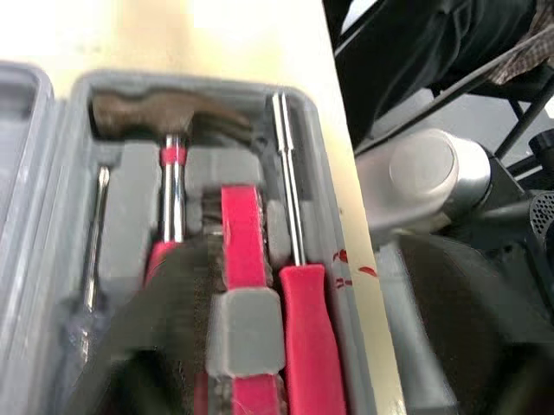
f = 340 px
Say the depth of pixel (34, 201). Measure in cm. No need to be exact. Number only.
13
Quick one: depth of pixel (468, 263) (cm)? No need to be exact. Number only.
8
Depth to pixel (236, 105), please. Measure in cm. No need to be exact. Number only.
18
